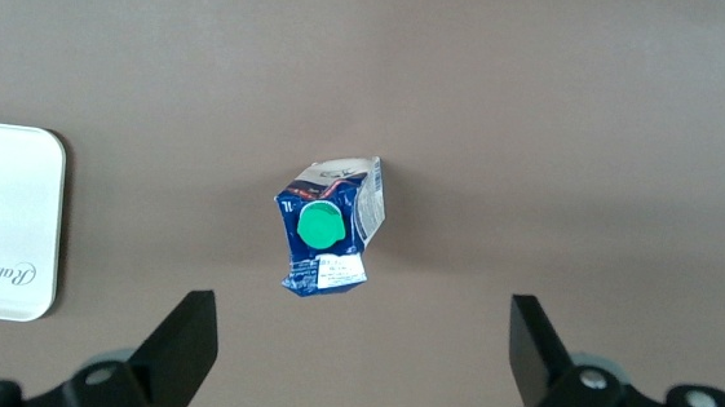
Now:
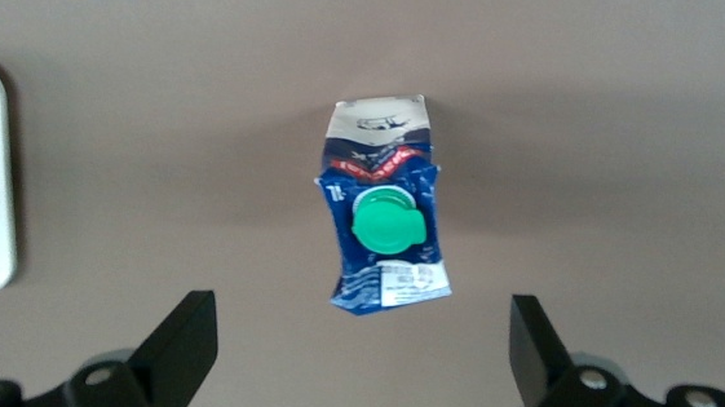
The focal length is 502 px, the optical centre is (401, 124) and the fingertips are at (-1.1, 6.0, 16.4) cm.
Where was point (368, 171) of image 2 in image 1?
[315, 196]
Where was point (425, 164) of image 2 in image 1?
[349, 187]
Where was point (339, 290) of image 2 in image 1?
[287, 275]
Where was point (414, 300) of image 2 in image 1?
[339, 283]
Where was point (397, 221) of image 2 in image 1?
[326, 223]
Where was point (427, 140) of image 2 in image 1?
[360, 179]
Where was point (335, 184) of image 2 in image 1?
[287, 200]
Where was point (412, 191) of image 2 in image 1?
[339, 205]
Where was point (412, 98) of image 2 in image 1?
[368, 158]
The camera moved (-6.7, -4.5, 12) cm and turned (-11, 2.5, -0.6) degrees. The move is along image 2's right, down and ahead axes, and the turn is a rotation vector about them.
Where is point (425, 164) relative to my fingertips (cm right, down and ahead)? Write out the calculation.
Same point in image 1: (349, 187)
Lens distortion: small
Corrected for the turn = (349, 187) rotated by (11, -2.5, 0.6) degrees = (327, 90)
Parallax in x = 327 - 425 = -98 px
Pixels from centre = 327 - 401 = -74 px
Depth = (focal length * move right - pixels from centre * move ahead) / parallax = (502 * (-6.7) - (-74) * 12) / (-98) = (-3363.4 - (-888)) / (-98) = -2475.4 / (-98) = 25.3 cm
Right of the camera = (x - centre x) * depth / focal length = (425 - 401) * 25.3 / 502 = 1.2 cm
Down from the camera = (y - centre y) * depth / focal length = (164 - 124) * 25.3 / 502 = 2.0 cm
From the fingertips = (right, down, depth) - fingertips = (1.2, 2.0, 25.3) - (-1.1, 6.0, 16.4) = (2.3, -4.0, 8.9) cm
Between the fingers? no
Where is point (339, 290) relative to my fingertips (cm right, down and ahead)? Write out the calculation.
Same point in image 1: (287, 275)
Lens distortion: small
Corrected for the turn = (287, 275) rotated by (11, -2.5, 0.6) degrees = (267, 174)
Parallax in y = 174 - 290 = -116 px
Pixels from centre = 174 - 124 = 50 px
Depth = (focal length * move down - pixels from centre * move ahead) / parallax = (502 * (-4.5) - 50 * 12) / (-116) = (-2259 - 600) / (-116) = -2859 / (-116) = 24.6 cm
Right of the camera = (x - centre x) * depth / focal length = (339 - 401) * 24.6 / 502 = -3.0 cm
Down from the camera = (y - centre y) * depth / focal length = (290 - 124) * 24.6 / 502 = 8.1 cm
From the fingertips = (right, down, depth) - fingertips = (-3.0, 8.1, 24.6) - (-1.1, 6.0, 16.4) = (-1.9, 2.1, 8.2) cm
Between the fingers? no
